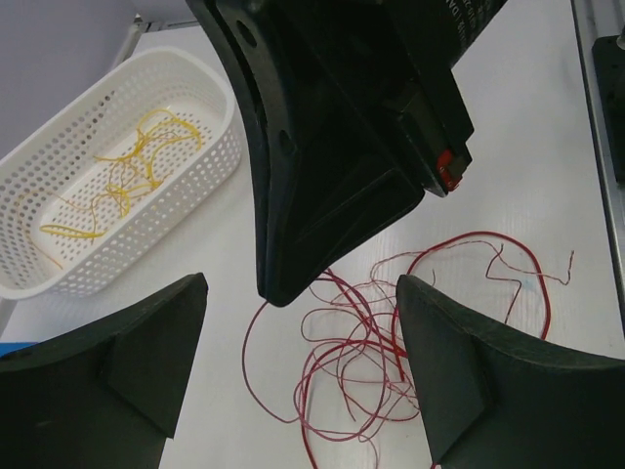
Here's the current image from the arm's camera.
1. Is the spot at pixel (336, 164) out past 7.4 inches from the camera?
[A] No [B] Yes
A
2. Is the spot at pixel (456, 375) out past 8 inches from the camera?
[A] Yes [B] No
B
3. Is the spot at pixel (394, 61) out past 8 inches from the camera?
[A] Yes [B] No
B
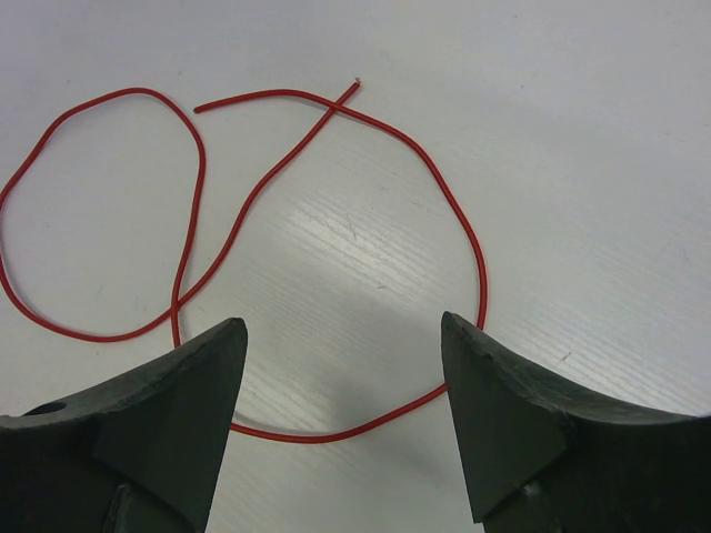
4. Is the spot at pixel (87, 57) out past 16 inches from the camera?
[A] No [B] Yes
A
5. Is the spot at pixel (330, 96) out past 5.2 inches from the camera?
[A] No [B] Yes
B
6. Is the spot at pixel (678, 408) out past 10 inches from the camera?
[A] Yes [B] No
B
